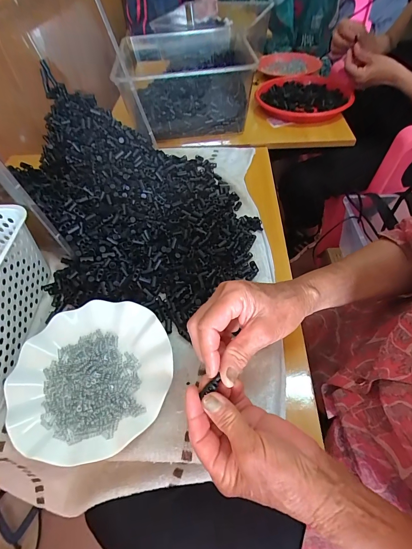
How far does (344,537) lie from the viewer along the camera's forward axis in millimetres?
225

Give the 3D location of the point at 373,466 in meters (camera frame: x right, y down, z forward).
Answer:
(0.173, 0.199, 0.312)

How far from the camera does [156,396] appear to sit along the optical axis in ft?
1.09

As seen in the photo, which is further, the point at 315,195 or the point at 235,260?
the point at 315,195

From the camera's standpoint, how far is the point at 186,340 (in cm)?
39.1

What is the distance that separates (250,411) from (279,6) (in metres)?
1.78

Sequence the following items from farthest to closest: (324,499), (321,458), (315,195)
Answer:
(315,195) → (321,458) → (324,499)

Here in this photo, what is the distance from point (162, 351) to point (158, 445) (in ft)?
0.32

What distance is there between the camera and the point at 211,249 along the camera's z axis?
467 millimetres

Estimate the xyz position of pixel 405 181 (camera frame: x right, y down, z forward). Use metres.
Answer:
(0.541, -0.251, 0.822)

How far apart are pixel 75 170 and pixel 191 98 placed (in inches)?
13.42

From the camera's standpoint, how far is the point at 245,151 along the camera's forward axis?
0.66 m

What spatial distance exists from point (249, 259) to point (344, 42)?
28.37 inches

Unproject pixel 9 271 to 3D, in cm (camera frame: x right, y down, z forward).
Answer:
(-23.5, -0.3, 36.2)

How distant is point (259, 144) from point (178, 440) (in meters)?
0.62

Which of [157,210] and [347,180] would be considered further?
[347,180]

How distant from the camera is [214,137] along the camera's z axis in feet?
2.32

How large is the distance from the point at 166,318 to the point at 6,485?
0.969ft

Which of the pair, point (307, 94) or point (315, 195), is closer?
point (307, 94)

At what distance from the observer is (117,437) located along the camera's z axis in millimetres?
309

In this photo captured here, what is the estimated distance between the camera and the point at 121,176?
51.2 cm

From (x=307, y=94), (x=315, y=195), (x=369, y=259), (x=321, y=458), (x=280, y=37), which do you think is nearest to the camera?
(x=321, y=458)

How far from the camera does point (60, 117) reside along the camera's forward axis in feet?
1.74
